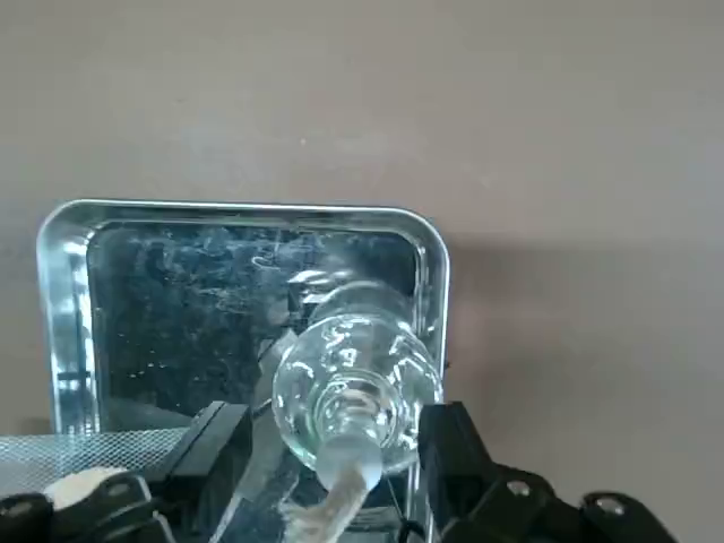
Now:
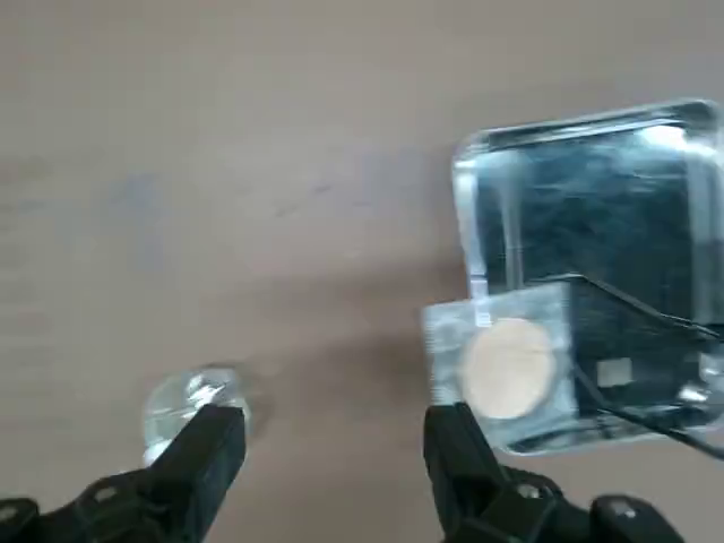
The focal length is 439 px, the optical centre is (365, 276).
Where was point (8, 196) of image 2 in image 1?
out of view
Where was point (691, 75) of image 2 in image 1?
[433, 170]
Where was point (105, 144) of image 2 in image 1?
out of view
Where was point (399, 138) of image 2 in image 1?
[0, 184]
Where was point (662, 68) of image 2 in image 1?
[390, 152]
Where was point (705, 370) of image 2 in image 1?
out of view
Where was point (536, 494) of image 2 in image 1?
on the gripper
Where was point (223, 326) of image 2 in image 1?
out of view
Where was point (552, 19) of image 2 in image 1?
[232, 49]
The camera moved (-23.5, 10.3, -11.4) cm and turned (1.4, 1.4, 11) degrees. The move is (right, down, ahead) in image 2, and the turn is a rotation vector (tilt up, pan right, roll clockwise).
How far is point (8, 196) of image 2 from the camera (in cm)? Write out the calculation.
In image 1: out of view, so can't triangulate
Depth ≈ 34.9 cm
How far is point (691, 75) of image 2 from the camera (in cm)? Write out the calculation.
In image 1: (433, 170)
Lens distortion: small
Corrected for the turn = (433, 170) rotated by (-1.4, -1.4, -11) degrees = (402, 172)
Disparity in x = 402 - 691 = -289 px
Pixels from centre = 402 - 365 = 37 px
Depth = (focal length · move right - pixels from centre · move ahead) / disparity = (439 · (-23.5) - 37 · (-11.4)) / (-289) = (-10316.5 - (-421.8)) / (-289) = -9894.7 / (-289) = 34.2 cm
